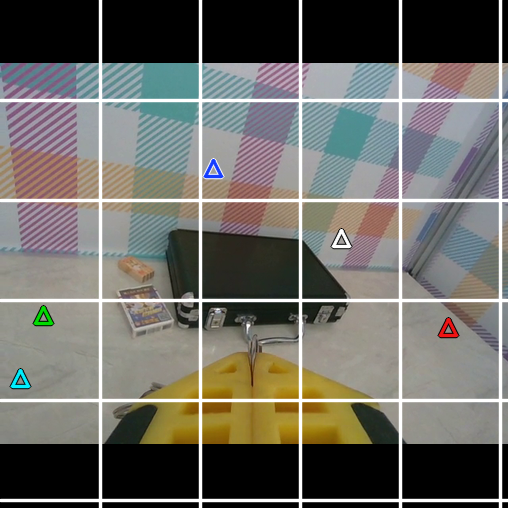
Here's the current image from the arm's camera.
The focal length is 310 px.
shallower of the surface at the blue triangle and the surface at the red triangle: the surface at the blue triangle
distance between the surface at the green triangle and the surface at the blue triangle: 14.1 in
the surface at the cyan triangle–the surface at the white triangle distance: 26.2 in
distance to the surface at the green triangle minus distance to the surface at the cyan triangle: 3.1 in
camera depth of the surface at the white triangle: 30.2 in
